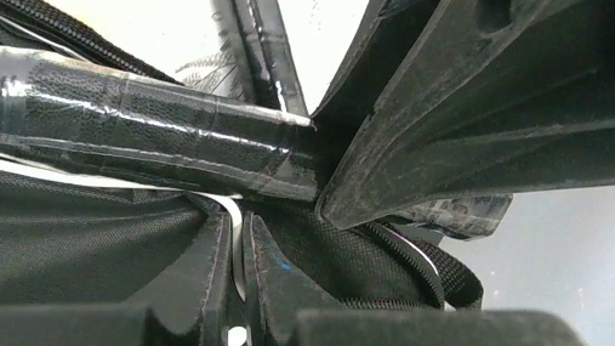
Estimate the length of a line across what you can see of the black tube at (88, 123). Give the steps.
Physical span ~ 2.6 cm
Opposite edges: (78, 172), (101, 66)
Span in pixels = sqrt((101 - 78)**2 + (172 - 66)**2) = 108 px
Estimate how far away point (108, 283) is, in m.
0.166
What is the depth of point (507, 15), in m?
0.074
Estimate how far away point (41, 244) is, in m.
0.162
